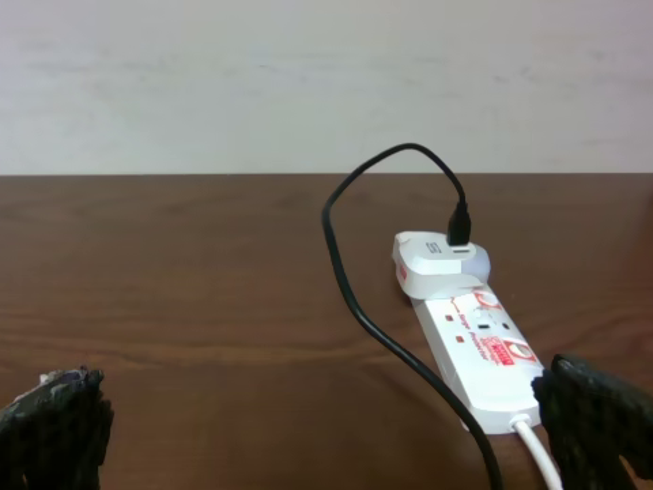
Prompt: distance point (x=467, y=347) and point (x=291, y=418)
A) 12.9 cm
B) 33.8 cm
C) 20.8 cm
D) 54.7 cm
Response: A) 12.9 cm

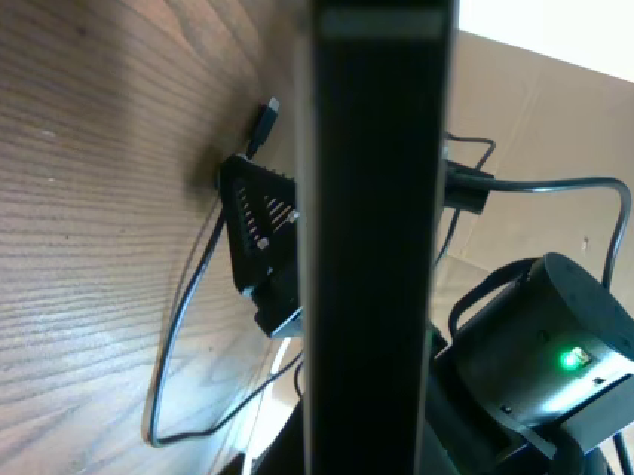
Prompt: distance point (x=483, y=135) and point (x=573, y=48)
A) 3.5 cm
B) 21.2 cm
C) 6.4 cm
D) 11.7 cm
Response: B) 21.2 cm

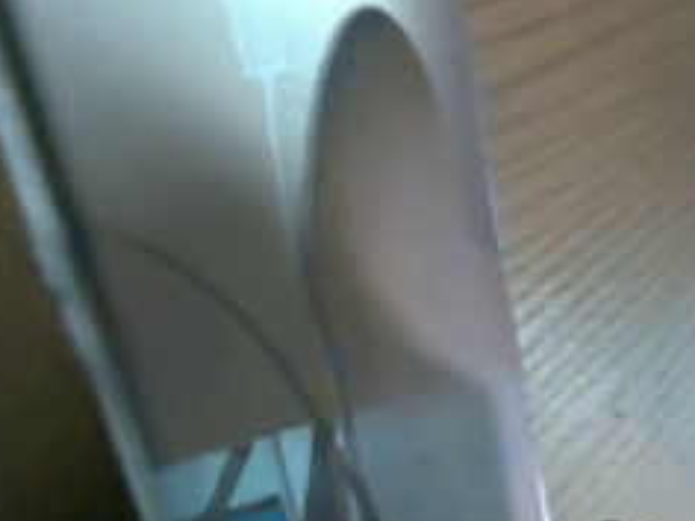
Prompt: distance point (x=381, y=210) and point (x=319, y=219)
Response: 1.0 cm

